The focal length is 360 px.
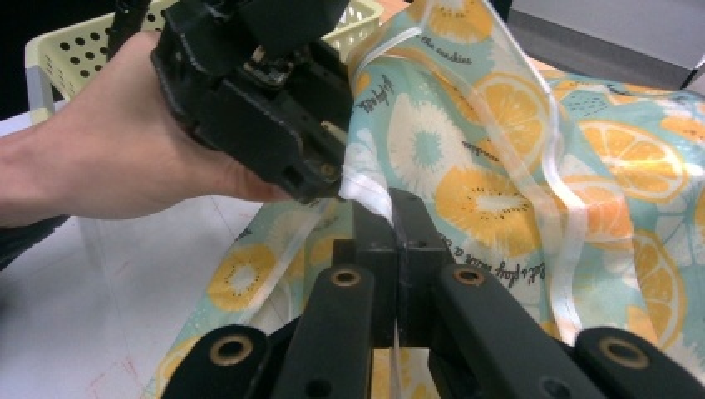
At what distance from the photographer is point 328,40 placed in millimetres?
313

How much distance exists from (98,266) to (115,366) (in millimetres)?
86

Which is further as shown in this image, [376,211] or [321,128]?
[321,128]

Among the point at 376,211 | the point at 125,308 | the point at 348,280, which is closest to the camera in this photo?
the point at 348,280

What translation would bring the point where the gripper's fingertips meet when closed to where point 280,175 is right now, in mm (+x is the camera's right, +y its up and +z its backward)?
(-36, 15, -24)

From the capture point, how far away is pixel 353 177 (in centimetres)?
11.1

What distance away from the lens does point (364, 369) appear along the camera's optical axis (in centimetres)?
5.1

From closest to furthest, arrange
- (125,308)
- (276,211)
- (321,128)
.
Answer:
(321,128) < (276,211) < (125,308)

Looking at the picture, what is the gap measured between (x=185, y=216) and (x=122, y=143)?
0.16 metres

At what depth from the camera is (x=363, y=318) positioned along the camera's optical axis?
0.200ft

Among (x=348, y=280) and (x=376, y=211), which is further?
(x=376, y=211)

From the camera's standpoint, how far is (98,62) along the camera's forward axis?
1.297 feet

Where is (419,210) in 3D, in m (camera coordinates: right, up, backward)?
(0.019, -0.003, -0.100)

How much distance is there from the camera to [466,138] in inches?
6.58

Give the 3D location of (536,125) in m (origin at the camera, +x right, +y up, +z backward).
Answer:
(0.080, 0.032, -0.157)

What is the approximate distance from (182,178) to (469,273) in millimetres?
128

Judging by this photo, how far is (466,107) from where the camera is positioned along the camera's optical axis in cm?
16.8

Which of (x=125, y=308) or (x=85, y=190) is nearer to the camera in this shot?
(x=85, y=190)

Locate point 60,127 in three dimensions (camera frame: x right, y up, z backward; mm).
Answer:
(-121, 30, -149)

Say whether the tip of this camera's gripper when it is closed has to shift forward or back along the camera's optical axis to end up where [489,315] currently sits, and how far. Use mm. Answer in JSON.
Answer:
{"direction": "back", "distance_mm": 50}

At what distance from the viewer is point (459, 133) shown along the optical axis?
0.17m

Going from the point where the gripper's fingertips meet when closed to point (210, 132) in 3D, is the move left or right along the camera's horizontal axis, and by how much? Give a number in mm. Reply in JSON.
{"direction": "left", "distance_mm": 60}

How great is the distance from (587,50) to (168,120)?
1.82m

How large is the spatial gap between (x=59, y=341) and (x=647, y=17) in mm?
1820

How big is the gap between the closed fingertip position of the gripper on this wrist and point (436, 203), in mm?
49

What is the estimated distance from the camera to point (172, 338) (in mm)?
235
